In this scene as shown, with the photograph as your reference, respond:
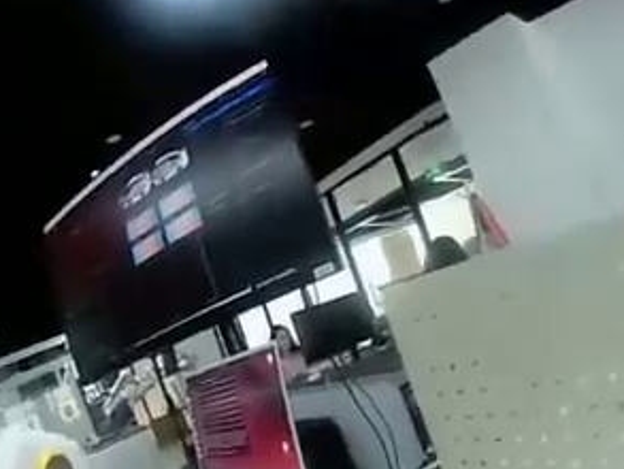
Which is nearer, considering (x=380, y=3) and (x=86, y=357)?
(x=86, y=357)

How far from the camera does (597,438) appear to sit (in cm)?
27.7

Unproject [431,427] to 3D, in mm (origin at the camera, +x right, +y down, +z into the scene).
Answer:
(122, 199, 425)

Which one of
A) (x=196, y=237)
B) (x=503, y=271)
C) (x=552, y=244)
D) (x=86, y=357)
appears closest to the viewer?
(x=552, y=244)

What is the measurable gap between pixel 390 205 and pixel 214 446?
12.635ft

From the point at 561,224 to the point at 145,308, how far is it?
8.147 feet

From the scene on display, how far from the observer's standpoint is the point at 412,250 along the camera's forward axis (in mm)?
4287

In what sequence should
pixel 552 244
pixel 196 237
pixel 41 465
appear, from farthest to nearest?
pixel 196 237
pixel 552 244
pixel 41 465

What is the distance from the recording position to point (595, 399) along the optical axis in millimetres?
278

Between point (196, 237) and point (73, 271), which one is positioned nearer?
point (196, 237)

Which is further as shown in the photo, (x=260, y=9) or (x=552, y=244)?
(x=260, y=9)

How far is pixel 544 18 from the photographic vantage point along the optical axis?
2.486 m

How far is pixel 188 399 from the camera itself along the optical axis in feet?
2.966

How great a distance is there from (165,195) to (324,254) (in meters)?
0.308

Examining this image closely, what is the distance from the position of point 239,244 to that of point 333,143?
3.658m

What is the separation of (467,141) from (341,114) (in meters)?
1.181

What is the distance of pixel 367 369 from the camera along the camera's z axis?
2.526 metres

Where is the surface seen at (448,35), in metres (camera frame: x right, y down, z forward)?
(0.841, -1.419, 2.801)

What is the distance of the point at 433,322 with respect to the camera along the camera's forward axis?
0.405 meters

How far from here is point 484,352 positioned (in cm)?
36.1

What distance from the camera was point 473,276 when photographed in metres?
0.361

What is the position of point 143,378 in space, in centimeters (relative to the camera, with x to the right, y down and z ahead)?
(-181.7, 139.0, 434.8)

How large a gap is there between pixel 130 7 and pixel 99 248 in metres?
1.655
